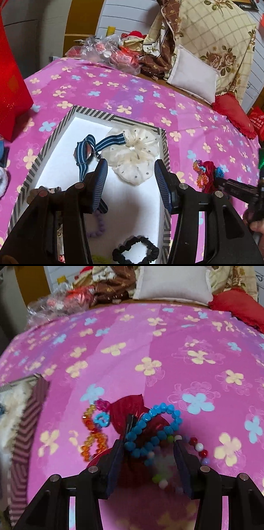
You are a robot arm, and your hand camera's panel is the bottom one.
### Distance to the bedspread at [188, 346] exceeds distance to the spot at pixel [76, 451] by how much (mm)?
approx. 84 mm

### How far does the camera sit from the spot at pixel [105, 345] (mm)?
approx. 263 mm

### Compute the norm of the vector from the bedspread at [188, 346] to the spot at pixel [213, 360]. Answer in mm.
approx. 56 mm

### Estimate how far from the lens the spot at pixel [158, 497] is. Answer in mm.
approx. 108 mm

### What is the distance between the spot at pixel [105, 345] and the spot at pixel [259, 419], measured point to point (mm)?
approx. 311 mm

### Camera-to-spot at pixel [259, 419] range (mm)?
approx. 131 mm

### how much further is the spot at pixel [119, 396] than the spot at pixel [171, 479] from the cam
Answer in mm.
approx. 68 mm

